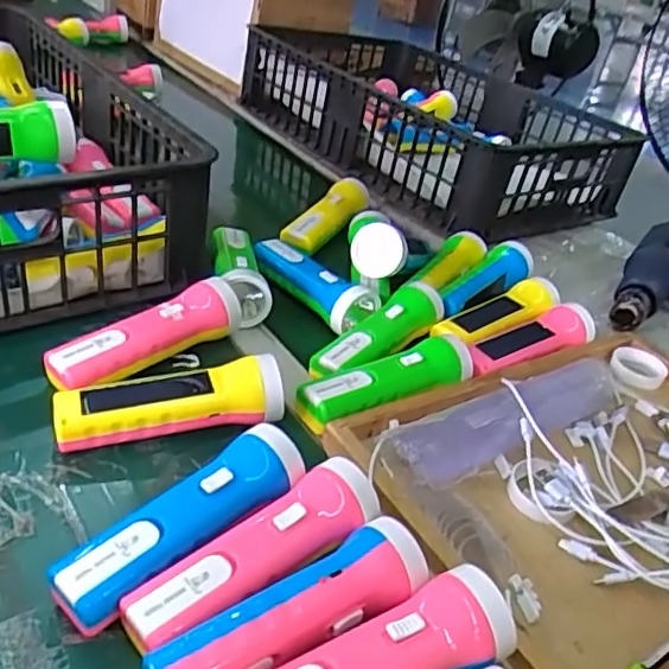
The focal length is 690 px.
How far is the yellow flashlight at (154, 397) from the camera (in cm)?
51.3
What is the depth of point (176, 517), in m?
0.404
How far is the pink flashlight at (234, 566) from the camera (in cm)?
41.4
